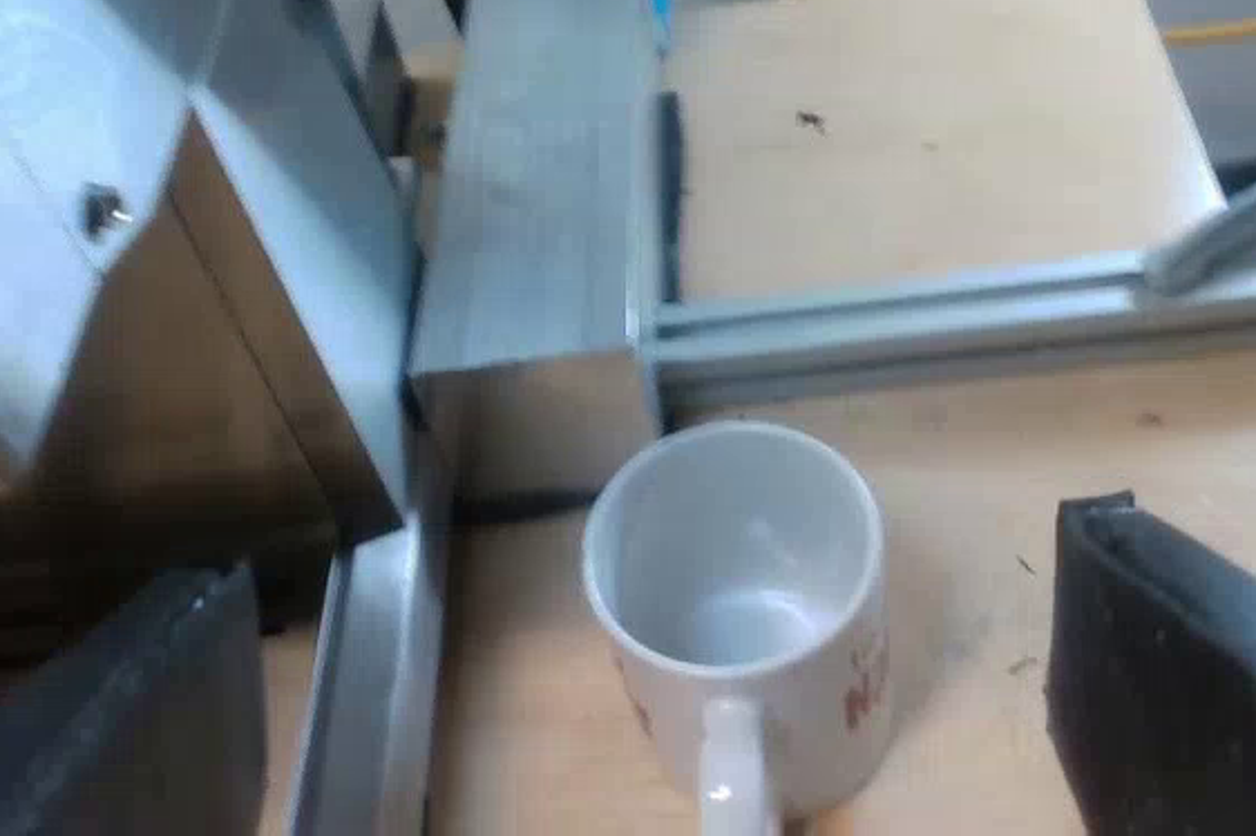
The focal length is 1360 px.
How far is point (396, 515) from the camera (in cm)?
44.2
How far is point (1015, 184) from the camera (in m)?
0.573
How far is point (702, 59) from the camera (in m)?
0.673
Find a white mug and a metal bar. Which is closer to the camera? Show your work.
White mug: pixel (734, 595), depth ≈ 43.5 cm
Metal bar: pixel (544, 188), depth ≈ 50.5 cm
Compare the depths: 43.5 < 50.5
Closer: white mug
